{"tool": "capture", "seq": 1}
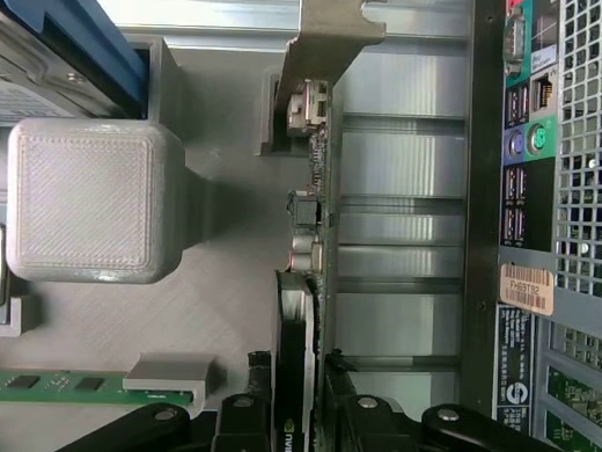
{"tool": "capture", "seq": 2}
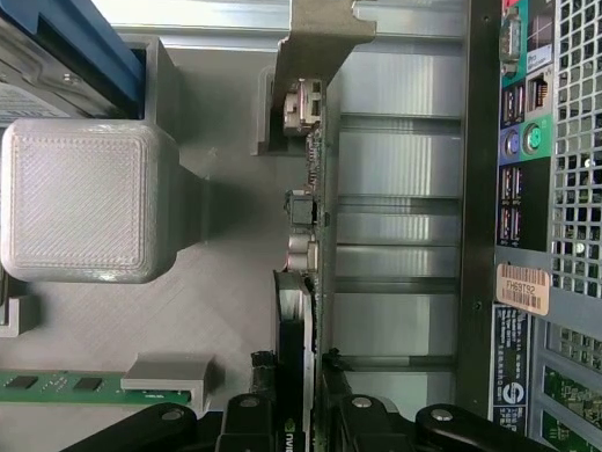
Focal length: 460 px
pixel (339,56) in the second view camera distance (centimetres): 11
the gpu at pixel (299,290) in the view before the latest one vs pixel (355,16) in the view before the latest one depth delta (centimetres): 3
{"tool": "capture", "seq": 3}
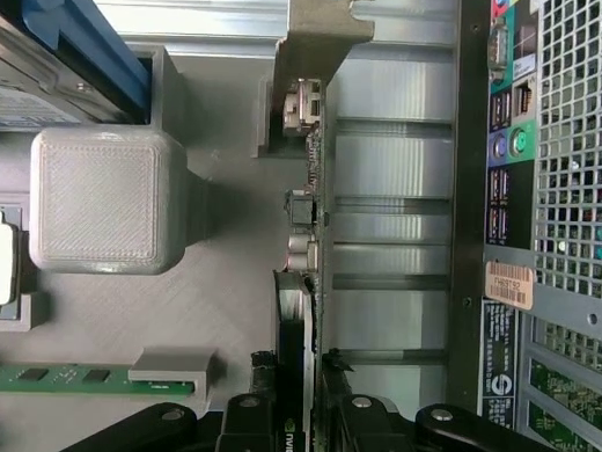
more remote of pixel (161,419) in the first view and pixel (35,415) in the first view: pixel (35,415) in the first view
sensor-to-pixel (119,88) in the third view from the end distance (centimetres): 15
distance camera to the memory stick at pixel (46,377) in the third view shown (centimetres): 21
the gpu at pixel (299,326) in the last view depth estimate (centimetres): 14
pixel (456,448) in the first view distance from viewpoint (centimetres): 9
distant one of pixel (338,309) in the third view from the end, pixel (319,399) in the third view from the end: pixel (338,309) in the third view from the end
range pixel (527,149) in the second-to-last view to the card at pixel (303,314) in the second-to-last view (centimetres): 12
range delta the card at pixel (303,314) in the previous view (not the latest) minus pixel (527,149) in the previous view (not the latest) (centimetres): -5
